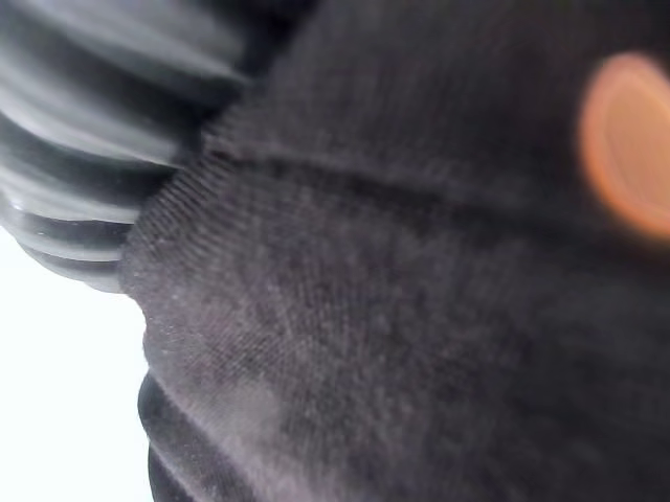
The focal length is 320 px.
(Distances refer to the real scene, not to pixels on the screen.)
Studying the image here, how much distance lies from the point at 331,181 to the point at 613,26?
36mm

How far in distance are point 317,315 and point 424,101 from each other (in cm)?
3.3

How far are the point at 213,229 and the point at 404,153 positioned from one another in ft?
0.114

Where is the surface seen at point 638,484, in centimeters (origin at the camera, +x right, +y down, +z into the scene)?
(3.4, 2.4, 3.3)

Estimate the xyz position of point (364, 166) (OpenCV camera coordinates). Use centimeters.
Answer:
(0.5, -1.3, 4.4)

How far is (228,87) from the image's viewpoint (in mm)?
47

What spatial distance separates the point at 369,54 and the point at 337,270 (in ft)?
0.094

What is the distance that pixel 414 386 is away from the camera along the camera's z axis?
0.147 feet

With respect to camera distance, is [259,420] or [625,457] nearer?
[625,457]

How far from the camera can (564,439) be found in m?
0.037

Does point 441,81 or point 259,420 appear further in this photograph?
point 259,420

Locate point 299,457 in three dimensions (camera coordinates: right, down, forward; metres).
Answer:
(-0.005, 0.034, 0.056)

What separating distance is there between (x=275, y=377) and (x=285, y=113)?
43 mm

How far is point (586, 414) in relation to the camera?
0.119 feet

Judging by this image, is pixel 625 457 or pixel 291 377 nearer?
pixel 625 457

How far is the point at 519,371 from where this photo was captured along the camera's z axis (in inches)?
1.54

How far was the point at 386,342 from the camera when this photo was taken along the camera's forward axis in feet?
0.152

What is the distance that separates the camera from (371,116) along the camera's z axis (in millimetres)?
42

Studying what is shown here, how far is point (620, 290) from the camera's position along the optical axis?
36 millimetres

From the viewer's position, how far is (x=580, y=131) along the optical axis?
0.038m
